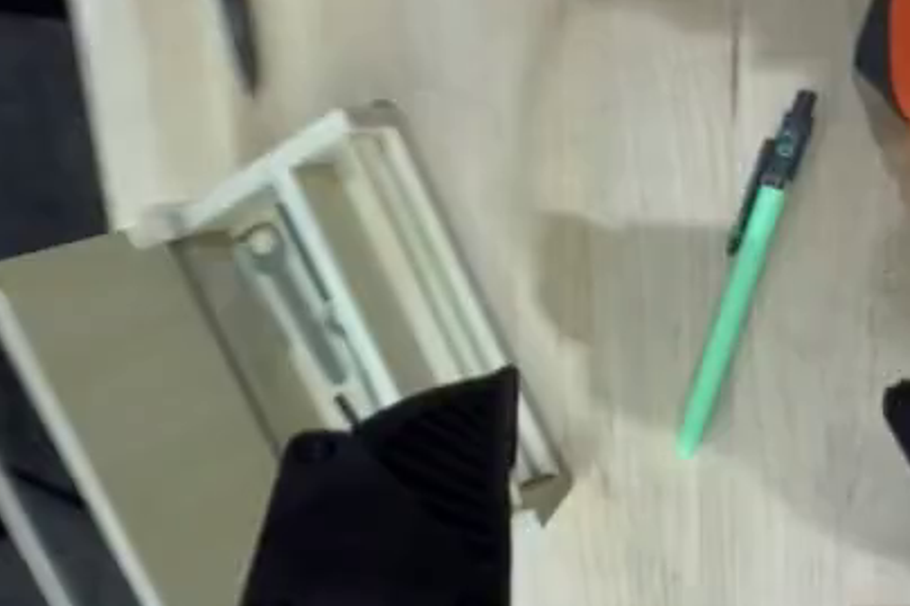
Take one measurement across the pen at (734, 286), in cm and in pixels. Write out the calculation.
Actual size ~ 14.6 cm
Edges: (678, 451), (802, 92)
Apparent size = sqrt((802 - 678)**2 + (451 - 92)**2) = 380 px
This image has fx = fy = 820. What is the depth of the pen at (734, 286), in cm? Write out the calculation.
Depth = focal length * actual size / apparent size = 820 * 14.6 / 380 = 31.5 cm
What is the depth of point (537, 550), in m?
0.379
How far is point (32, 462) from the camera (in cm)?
192.2
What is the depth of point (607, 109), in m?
0.321
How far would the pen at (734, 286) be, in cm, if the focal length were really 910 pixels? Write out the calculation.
Depth = focal length * actual size / apparent size = 910 * 14.6 / 380 = 35.0 cm
